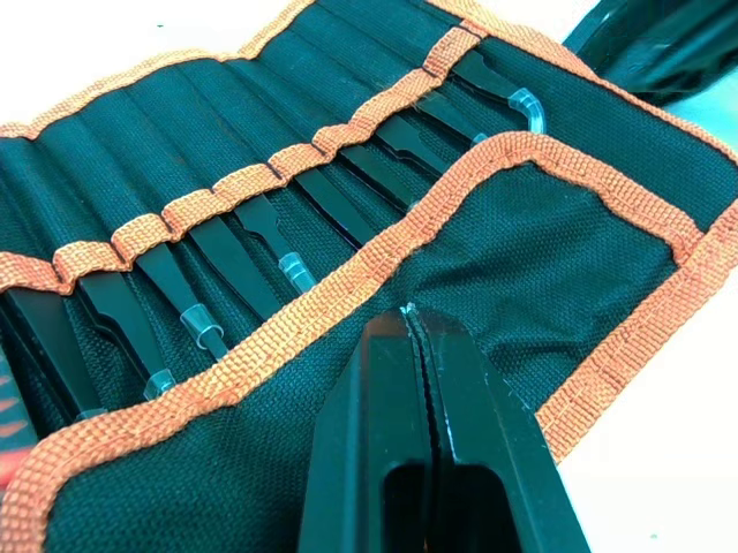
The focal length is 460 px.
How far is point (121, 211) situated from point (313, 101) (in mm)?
62

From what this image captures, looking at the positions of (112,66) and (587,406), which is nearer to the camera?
(587,406)

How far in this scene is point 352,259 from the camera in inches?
4.17

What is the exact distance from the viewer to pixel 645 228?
0.105 metres

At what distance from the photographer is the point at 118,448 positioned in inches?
2.89

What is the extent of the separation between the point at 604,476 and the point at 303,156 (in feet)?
0.341

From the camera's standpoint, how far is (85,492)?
0.067m

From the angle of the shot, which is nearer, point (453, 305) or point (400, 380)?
point (400, 380)

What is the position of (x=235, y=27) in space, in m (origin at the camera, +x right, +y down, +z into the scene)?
(-0.046, -0.086, 0.154)

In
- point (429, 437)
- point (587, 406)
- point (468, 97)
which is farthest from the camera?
point (468, 97)

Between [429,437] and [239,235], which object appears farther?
[239,235]

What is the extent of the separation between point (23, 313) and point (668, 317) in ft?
0.456

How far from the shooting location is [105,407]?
0.289 feet

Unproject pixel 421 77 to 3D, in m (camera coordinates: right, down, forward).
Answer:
(0.016, -0.060, 0.136)

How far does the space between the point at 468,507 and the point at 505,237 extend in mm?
63

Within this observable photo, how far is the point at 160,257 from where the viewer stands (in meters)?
0.107

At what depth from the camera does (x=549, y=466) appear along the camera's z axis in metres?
0.059

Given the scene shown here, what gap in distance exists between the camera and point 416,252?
106 mm

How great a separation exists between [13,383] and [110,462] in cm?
3.4

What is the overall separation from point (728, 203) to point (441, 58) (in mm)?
86

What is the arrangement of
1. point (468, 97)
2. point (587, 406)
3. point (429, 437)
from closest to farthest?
point (429, 437) → point (587, 406) → point (468, 97)

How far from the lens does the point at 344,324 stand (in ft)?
0.320

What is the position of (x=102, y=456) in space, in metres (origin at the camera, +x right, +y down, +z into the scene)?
(-0.043, 0.029, 0.072)
